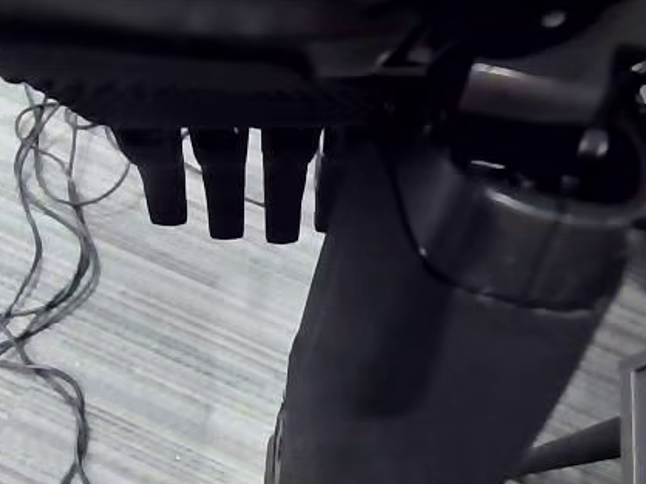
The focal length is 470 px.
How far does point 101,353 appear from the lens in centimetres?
60.1

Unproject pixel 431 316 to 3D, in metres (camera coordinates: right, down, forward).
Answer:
(0.014, 0.010, 0.061)

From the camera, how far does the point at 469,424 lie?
6.6 cm

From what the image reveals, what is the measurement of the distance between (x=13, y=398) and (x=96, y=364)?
0.101 m

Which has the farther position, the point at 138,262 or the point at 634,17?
the point at 138,262

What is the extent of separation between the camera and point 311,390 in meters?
0.073

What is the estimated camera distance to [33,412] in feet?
1.784

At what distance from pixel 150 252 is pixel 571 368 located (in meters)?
0.704

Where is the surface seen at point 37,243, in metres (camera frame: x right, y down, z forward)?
(-0.423, 0.002, 0.667)

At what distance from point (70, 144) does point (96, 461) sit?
20.42 inches

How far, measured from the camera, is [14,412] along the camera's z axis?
0.539 m

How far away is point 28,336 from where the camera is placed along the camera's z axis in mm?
592

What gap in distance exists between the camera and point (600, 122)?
0.055m

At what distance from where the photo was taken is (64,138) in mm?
781

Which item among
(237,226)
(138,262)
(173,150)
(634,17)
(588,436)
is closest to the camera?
(634,17)

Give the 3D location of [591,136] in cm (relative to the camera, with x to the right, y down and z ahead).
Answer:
(3.0, -1.2, 5.6)

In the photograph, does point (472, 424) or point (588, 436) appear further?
point (588, 436)

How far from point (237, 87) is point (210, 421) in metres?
0.595

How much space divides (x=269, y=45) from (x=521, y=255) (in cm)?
3.7

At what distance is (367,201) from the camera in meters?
0.066

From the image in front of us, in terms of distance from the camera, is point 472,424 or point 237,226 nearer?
point 472,424

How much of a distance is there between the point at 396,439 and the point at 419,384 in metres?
0.012

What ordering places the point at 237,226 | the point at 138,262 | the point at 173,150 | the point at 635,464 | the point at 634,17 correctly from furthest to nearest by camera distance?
the point at 138,262 > the point at 635,464 > the point at 237,226 > the point at 173,150 > the point at 634,17
